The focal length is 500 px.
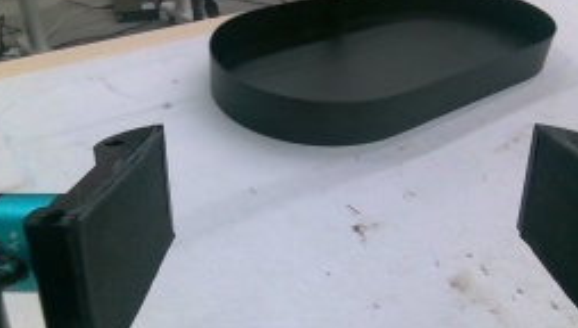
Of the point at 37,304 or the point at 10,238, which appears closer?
the point at 10,238

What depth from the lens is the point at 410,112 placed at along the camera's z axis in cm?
29.9

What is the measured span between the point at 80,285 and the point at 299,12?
36.1 cm

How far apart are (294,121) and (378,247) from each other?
91 millimetres

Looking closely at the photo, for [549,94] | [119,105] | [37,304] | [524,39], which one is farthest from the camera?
[524,39]

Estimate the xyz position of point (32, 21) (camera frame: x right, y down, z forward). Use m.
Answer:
(-0.828, -0.461, 1.603)

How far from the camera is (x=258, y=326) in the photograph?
19.2cm

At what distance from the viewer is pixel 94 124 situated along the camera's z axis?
0.30 m

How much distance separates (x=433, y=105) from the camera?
31.0 centimetres

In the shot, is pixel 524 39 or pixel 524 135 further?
pixel 524 39

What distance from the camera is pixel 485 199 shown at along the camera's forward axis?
0.26 m

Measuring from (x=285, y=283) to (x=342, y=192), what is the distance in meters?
0.07

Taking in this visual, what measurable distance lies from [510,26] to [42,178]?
0.39 metres

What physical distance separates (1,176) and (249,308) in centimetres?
15.4

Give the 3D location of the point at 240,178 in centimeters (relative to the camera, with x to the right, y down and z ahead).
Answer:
(-2.6, 0.8, 26.3)

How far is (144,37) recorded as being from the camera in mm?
406

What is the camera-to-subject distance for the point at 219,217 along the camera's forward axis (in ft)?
0.79

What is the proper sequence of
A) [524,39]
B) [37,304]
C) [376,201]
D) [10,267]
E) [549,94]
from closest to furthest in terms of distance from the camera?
1. [10,267]
2. [37,304]
3. [376,201]
4. [549,94]
5. [524,39]

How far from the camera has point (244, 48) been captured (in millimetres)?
379

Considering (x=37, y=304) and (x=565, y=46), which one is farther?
(x=565, y=46)

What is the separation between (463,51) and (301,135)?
0.660ft

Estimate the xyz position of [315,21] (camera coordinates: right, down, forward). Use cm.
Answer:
(2.2, -12.0, 41.5)

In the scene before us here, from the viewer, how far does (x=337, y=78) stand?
35.9cm
